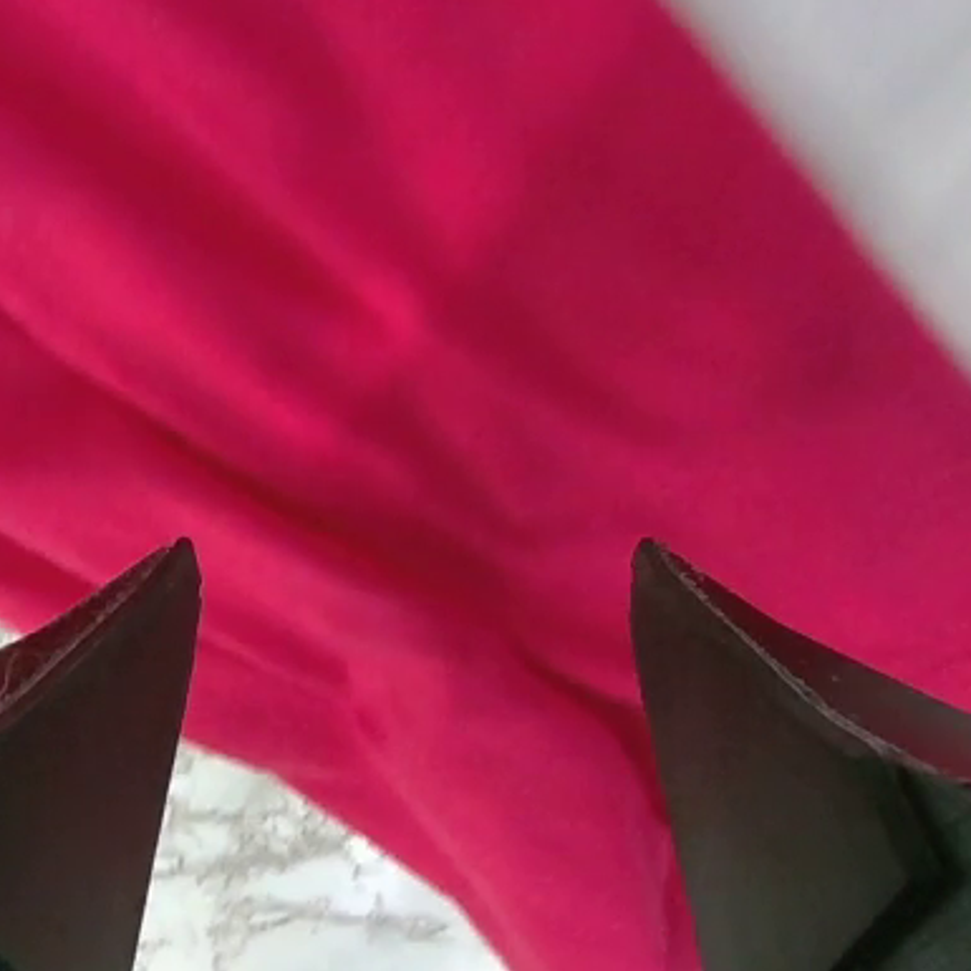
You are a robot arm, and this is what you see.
[request] Which way is the red cloth located at (112,190) from the fingertips, left or right, and how far? No need to be exact.
[reply] 50 millimeters left
[request] What's the camera depth reading for the red cloth located at (112,190)? No need to be exact.
[reply] 167 millimeters
